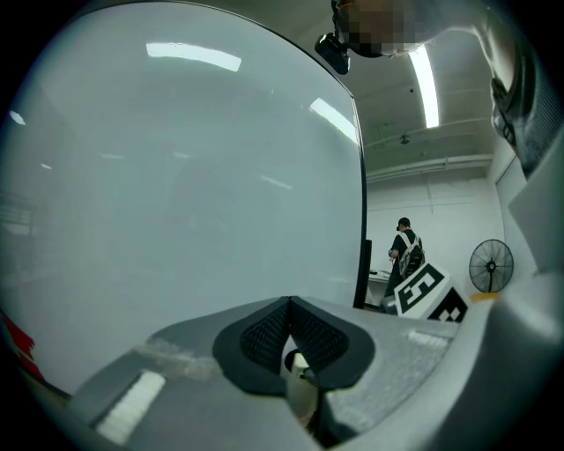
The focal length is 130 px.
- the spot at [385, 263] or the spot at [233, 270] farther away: the spot at [385, 263]
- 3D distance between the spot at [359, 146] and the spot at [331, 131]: 10.9 cm
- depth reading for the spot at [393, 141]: 186.8 cm
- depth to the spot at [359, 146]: 27.5 cm
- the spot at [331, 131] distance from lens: 22.2 cm
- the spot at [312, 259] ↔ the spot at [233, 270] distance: 11.3 cm
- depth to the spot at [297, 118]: 18.0 cm
